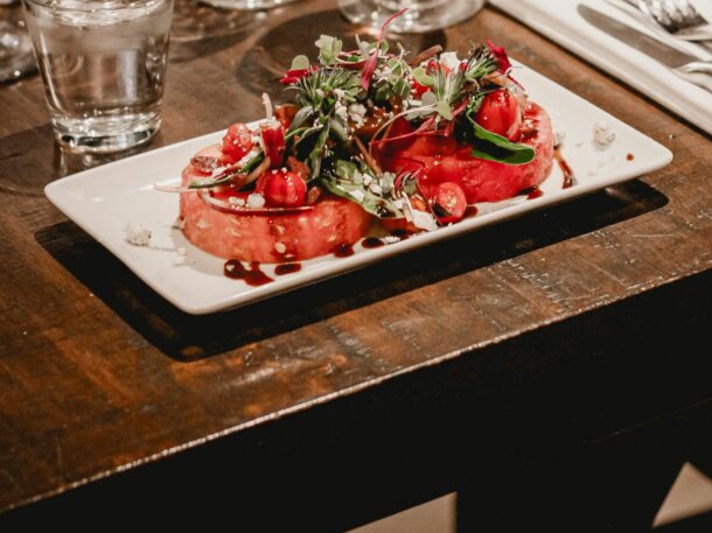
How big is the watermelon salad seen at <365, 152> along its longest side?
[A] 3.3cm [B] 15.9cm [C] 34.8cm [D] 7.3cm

[B]

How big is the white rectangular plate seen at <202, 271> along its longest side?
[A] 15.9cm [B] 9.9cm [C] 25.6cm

[C]

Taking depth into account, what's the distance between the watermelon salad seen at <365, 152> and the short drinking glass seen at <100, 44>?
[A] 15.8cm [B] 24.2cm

[A]

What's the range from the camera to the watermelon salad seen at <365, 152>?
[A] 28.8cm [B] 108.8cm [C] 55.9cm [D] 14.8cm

[B]

